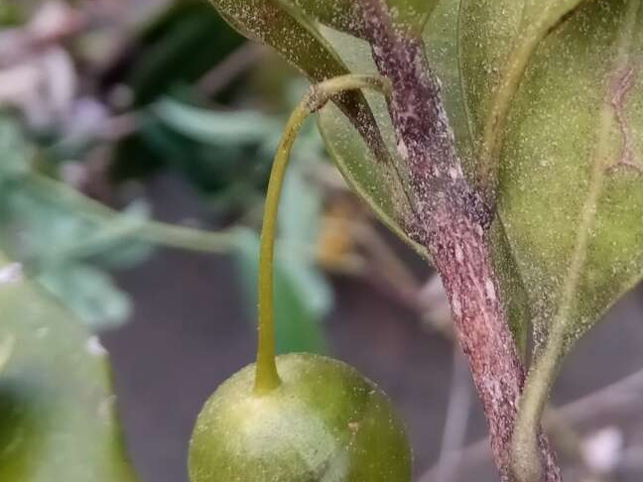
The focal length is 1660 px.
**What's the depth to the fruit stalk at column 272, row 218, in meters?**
around 0.088 meters

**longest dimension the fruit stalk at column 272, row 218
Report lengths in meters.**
around 0.017 meters

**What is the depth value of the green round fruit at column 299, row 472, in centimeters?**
around 8.6 centimeters

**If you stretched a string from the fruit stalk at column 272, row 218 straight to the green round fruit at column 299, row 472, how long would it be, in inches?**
around 0.5 inches

